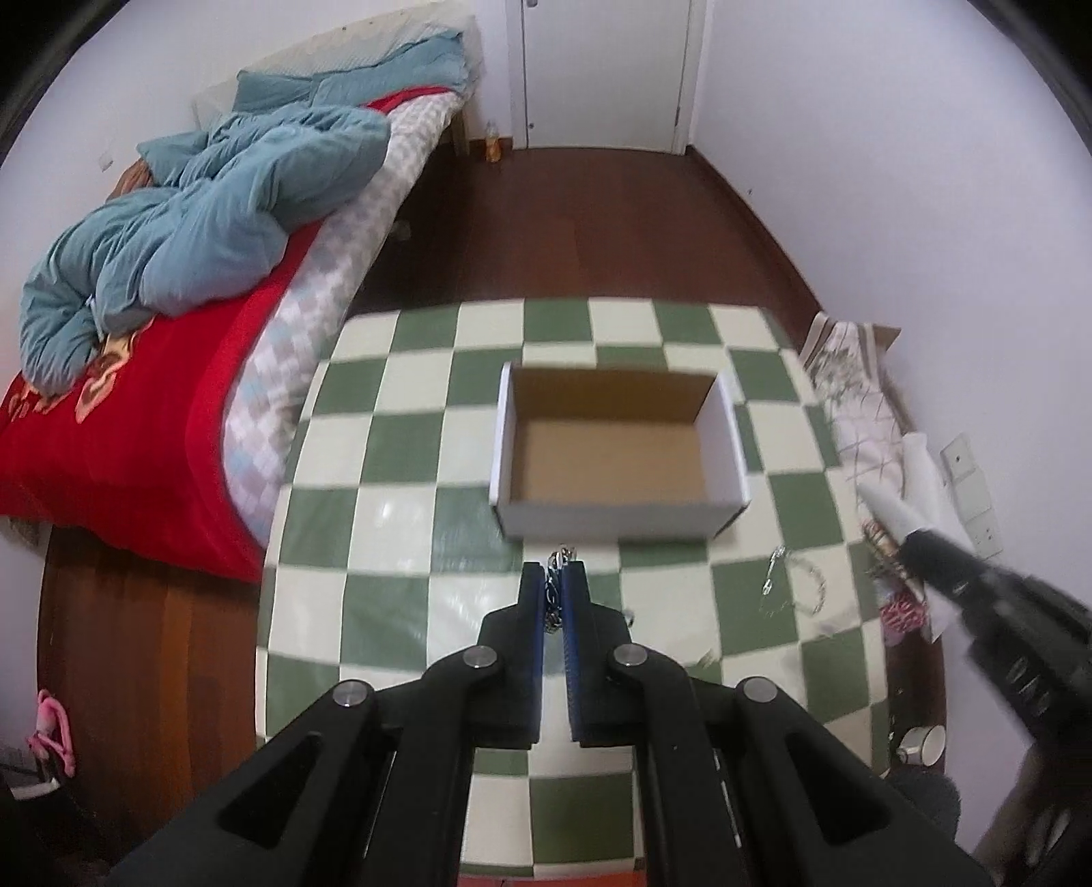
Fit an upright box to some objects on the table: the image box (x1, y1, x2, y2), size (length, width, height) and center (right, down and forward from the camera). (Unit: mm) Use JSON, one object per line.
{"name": "white cardboard box", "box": [490, 363, 751, 542], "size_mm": [186, 131, 69], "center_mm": [57, 9, 330]}

